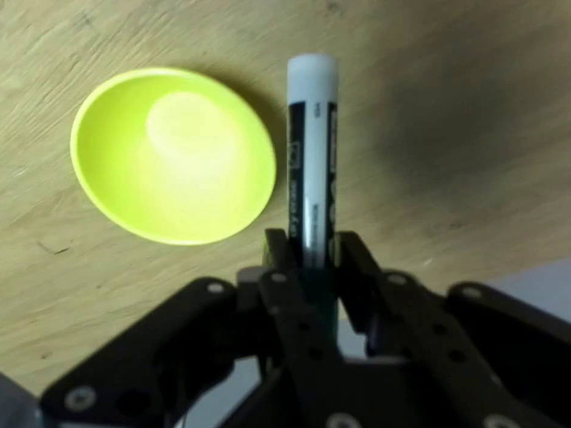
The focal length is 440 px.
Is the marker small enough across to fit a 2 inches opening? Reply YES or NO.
YES
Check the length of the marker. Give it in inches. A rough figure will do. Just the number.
3
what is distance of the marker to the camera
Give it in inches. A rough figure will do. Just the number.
6
